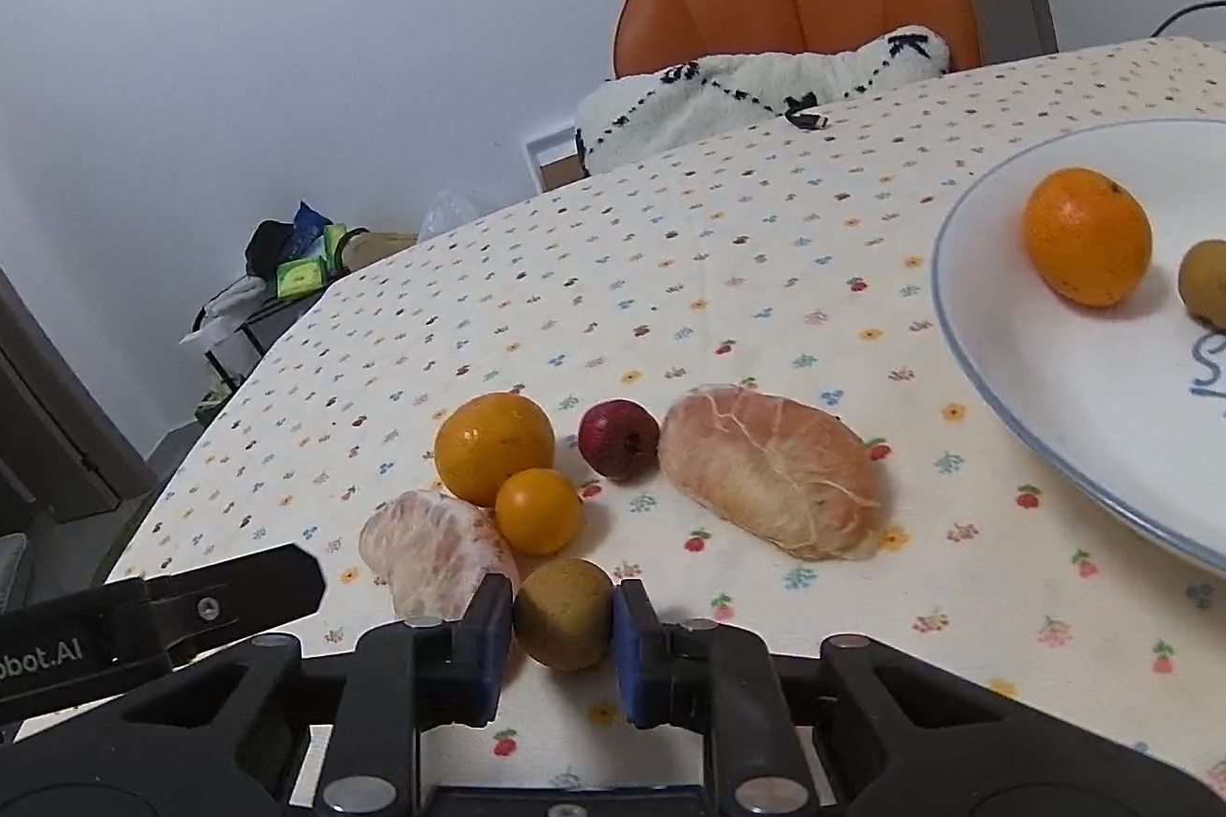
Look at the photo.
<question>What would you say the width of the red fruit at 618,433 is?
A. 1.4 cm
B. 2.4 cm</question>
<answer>B</answer>
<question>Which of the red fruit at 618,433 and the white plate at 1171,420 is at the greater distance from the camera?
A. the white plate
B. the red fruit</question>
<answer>B</answer>
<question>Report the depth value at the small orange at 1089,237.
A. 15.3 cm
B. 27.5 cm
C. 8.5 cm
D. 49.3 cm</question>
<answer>A</answer>
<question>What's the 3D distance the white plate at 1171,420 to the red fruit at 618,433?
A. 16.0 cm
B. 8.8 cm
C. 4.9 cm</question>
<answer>A</answer>
